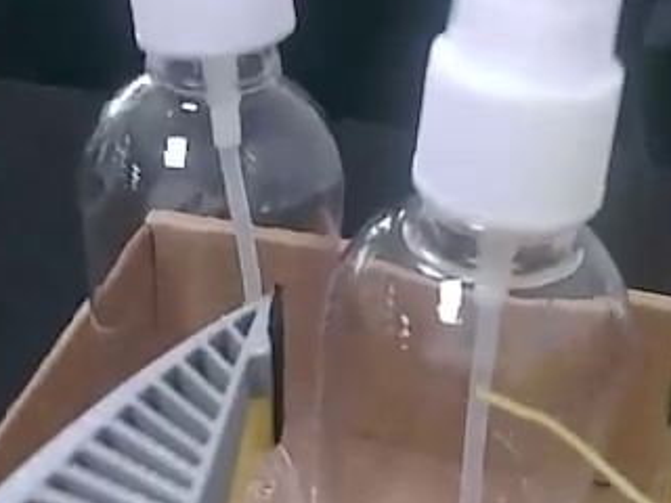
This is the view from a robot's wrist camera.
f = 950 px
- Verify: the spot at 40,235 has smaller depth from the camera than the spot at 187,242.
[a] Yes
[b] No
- [b]
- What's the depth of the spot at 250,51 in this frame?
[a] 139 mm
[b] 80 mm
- [a]
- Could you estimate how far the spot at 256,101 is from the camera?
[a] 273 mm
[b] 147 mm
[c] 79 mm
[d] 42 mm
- [b]
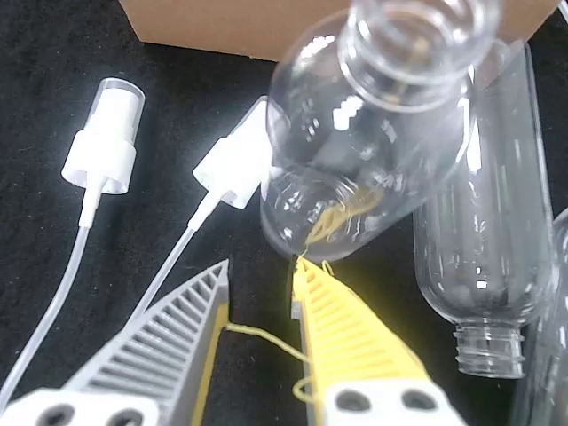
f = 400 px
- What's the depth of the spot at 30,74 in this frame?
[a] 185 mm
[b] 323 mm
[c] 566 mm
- [a]
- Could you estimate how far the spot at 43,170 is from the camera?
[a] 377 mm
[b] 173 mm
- [b]
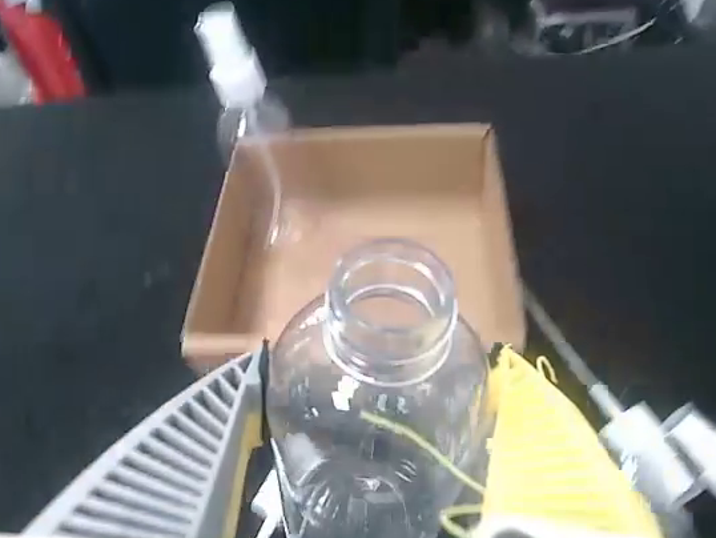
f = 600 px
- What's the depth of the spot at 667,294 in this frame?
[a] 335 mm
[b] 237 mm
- [a]
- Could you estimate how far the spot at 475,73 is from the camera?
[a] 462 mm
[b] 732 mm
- [a]
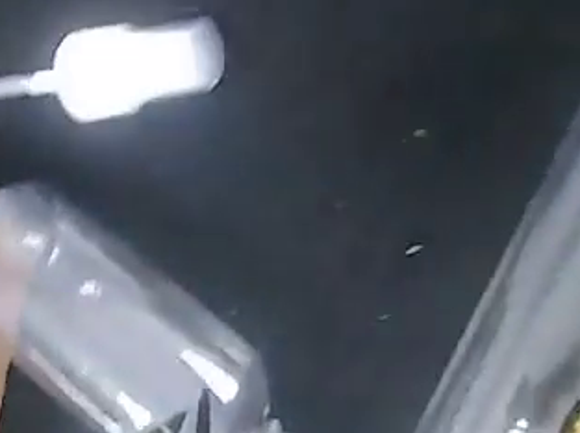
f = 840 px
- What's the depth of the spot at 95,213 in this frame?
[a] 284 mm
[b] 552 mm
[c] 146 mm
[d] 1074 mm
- [a]
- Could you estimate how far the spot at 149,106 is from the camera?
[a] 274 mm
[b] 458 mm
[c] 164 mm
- [a]
